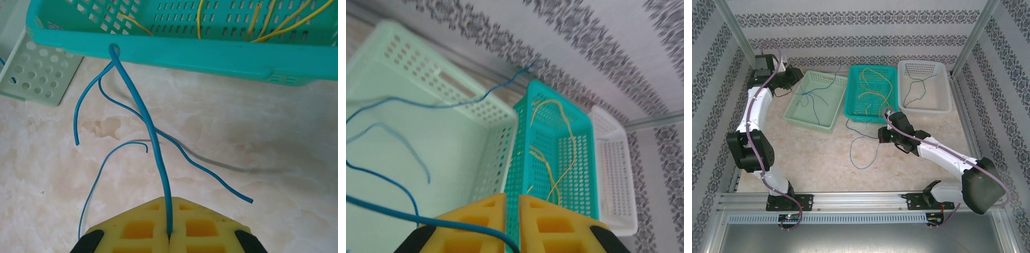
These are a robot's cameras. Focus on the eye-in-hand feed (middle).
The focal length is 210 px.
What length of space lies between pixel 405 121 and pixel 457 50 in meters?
0.20

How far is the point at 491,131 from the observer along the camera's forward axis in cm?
42.6

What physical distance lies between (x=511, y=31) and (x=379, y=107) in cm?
26.6

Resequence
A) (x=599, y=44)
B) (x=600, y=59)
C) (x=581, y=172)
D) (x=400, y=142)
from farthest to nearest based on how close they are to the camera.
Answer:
1. (x=581, y=172)
2. (x=600, y=59)
3. (x=599, y=44)
4. (x=400, y=142)

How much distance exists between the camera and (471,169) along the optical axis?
39.0 centimetres

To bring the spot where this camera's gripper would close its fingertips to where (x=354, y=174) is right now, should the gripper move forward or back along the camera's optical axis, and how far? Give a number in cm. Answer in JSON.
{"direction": "forward", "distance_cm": 17.4}

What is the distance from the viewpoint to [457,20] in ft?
1.21

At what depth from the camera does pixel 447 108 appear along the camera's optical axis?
1.255 ft

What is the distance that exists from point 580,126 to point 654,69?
0.23 m

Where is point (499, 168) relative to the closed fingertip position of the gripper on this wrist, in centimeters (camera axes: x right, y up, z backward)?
(-2.1, -3.3, -26.1)

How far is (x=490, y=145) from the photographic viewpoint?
1.340ft

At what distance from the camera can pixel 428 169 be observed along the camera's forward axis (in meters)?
0.34

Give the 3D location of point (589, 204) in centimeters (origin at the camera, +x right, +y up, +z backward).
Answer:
(18.5, -18.3, -49.2)

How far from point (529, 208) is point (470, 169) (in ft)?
1.07

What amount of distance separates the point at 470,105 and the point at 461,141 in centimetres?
6.9

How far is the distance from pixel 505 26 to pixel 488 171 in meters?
0.27

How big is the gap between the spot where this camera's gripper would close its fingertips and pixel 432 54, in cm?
27.0

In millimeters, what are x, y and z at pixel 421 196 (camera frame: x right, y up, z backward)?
(-140, -106, -319)

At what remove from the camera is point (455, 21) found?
0.37 m

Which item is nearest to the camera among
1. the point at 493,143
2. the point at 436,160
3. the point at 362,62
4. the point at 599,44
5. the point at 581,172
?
the point at 362,62

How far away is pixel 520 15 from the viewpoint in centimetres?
36.0

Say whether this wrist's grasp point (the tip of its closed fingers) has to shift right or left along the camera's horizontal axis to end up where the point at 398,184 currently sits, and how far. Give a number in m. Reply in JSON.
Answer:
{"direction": "left", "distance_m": 0.163}

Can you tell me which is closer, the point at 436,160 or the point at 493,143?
the point at 436,160

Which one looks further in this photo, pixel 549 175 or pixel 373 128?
pixel 549 175

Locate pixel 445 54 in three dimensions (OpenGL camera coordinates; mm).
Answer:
(-137, 152, -430)

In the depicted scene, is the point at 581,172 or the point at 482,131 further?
the point at 581,172

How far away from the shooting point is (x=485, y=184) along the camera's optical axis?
1.178 feet
